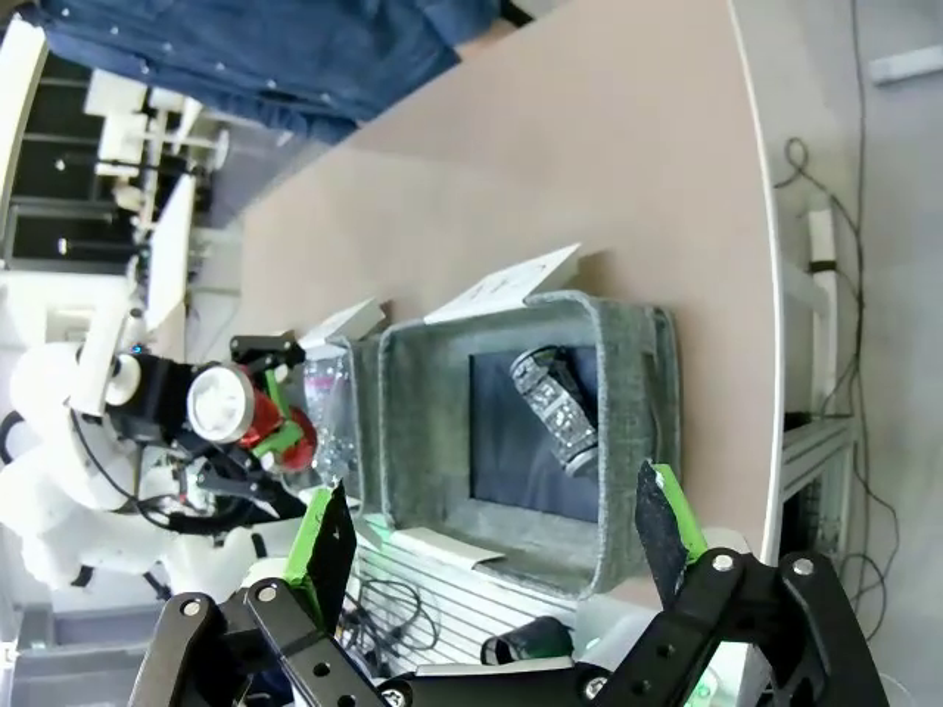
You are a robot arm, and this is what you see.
Which is closest to the camera between the red can at pixel (237, 405) and the dark can at pixel (559, 411)?
=> the red can
Length of the dark can at pixel (559, 411)?
=> ~116 millimetres
Could you tell me how far apart the red can at pixel (237, 405) and the dark can at pixel (559, 411) really are?
=> ~257 millimetres
How wide is the dark can at pixel (559, 411) where the fingers would close on it?
=> ~41 millimetres
